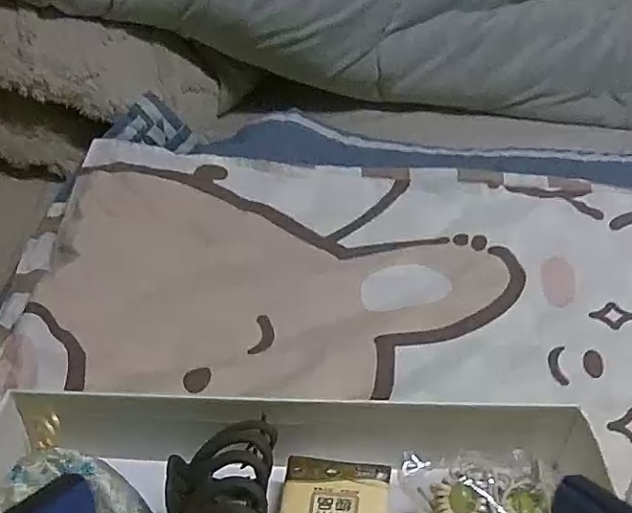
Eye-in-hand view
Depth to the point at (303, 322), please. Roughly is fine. ~48 centimeters
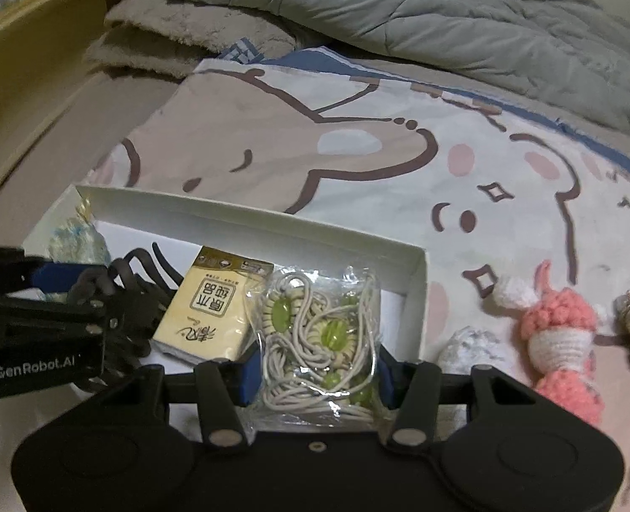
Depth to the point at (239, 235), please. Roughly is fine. ~21 centimeters
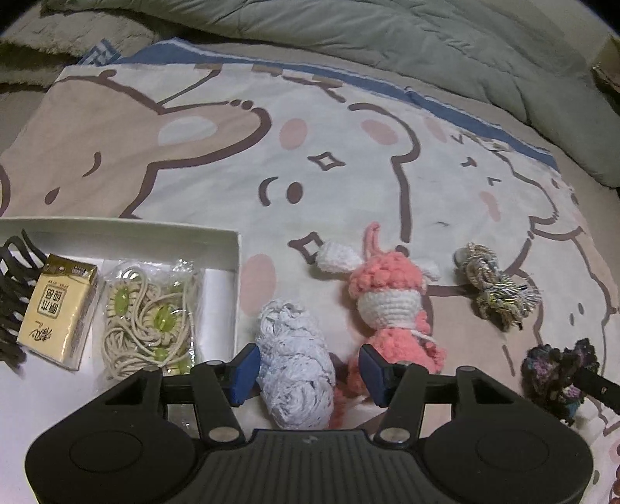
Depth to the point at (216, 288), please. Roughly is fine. ~20 centimeters
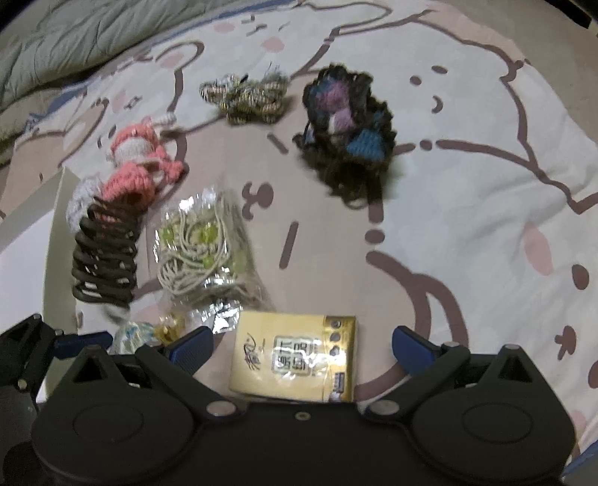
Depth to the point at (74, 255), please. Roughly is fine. ~17 centimeters
